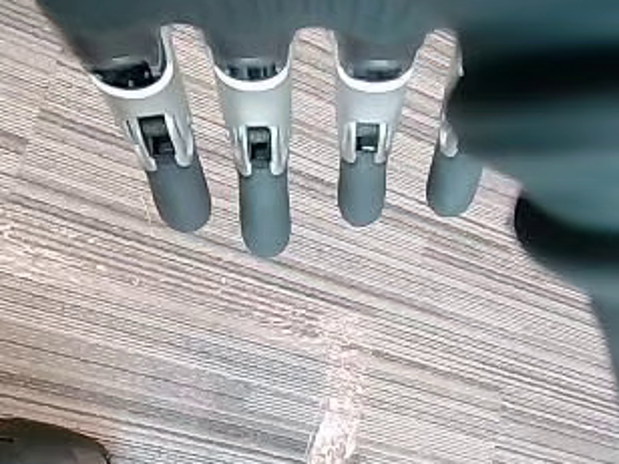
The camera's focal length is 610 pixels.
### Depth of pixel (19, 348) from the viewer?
The range from the camera to pixel (19, 348) is 51.8 centimeters.

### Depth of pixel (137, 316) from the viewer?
The range from the camera to pixel (137, 316) is 55.6 centimeters.

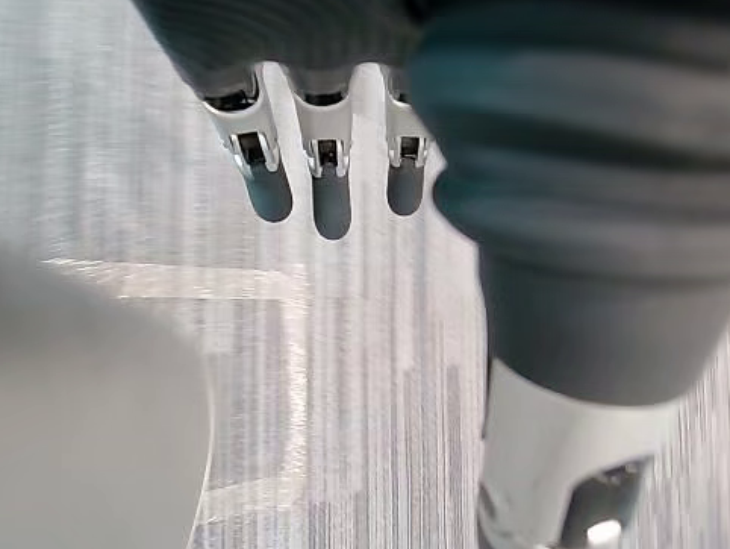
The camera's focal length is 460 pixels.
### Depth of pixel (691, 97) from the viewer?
The range from the camera to pixel (691, 97) is 4.9 centimeters.

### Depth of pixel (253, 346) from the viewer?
The range from the camera to pixel (253, 346) is 58.4 centimeters.

